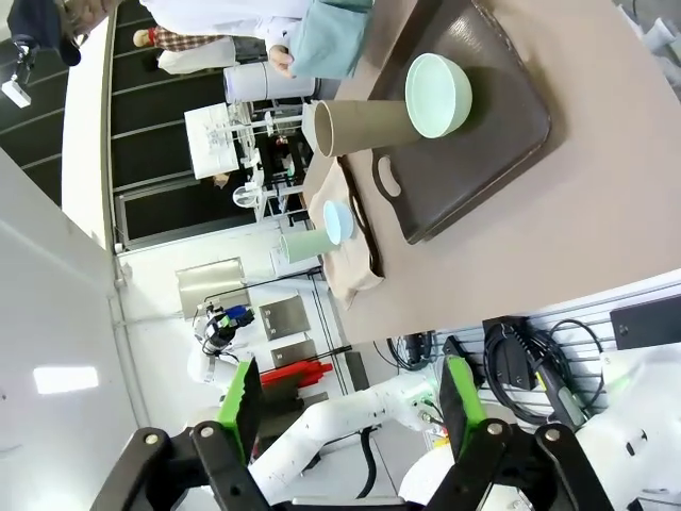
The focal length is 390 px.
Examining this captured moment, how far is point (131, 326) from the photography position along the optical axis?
3.883 m

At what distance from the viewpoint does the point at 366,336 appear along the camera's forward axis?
111.7 cm

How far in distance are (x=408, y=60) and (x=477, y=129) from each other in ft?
0.642

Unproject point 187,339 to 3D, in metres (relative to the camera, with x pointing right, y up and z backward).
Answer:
(-1.736, -0.868, -4.051)

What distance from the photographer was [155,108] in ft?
13.762

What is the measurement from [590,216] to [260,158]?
299.9 cm

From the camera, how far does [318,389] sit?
4290 millimetres

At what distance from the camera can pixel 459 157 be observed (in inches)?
20.72

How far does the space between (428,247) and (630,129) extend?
0.433 m

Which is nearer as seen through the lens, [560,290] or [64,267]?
[560,290]

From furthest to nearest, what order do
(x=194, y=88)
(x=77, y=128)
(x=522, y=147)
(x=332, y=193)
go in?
(x=194, y=88)
(x=77, y=128)
(x=332, y=193)
(x=522, y=147)

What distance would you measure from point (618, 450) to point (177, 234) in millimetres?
4493

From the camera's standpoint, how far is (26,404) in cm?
154.2

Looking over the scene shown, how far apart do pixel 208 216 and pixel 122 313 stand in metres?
1.513

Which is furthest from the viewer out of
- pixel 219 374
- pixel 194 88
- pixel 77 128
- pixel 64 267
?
pixel 194 88

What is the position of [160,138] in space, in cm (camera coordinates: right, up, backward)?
(-220.8, 148.9, -416.6)

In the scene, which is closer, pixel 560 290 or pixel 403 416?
pixel 560 290

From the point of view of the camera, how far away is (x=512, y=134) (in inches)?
16.46

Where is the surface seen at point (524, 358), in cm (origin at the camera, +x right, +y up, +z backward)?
(34.9, -18.5, -67.1)

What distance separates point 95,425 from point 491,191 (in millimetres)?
3253

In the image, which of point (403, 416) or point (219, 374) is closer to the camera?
point (403, 416)

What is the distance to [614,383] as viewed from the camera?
1.559 feet

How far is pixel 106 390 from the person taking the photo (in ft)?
9.663
